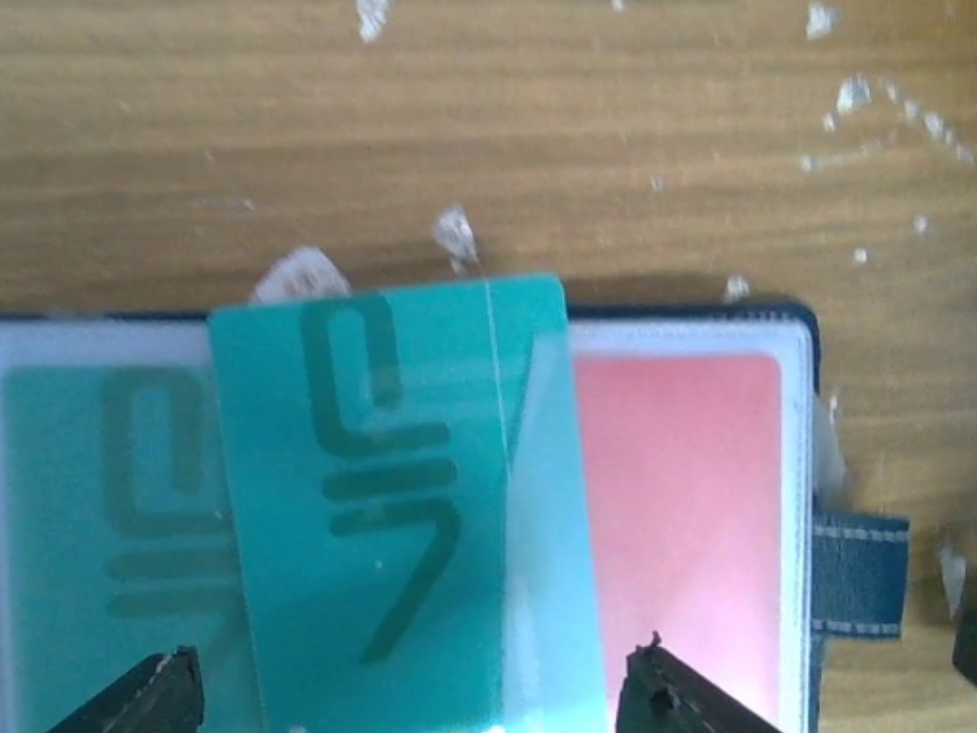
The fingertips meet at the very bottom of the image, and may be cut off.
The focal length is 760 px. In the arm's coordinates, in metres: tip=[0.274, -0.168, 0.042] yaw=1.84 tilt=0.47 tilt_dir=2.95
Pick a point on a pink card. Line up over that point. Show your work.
Pink card: pixel (693, 471)
Spot straight below the gripper: (380, 653)
Offset right in the picture ≈ 0.051 m
Offset up in the picture ≈ 0.026 m
Picture right, in the arm's axes = (cos(yaw), sin(yaw)) = (cos(1.84), sin(1.84)) = (-0.266, 0.964)
Picture up, in the arm's axes = (-sin(yaw), cos(yaw)) = (-0.964, -0.266)
Move = offset right × picture right + offset up × picture up = 0.051 × (-0.266, 0.964) + 0.026 × (-0.964, -0.266) = (-0.039, 0.042) m
Target = tip + move = (0.274, -0.168) + (-0.039, 0.042) = (0.235, -0.126) m
Length of the move = √((-0.039)² + 0.042²) = 0.057 m
Lined up to begin with (within 0.02 m)? 0.057 ≥ 0.02, so no
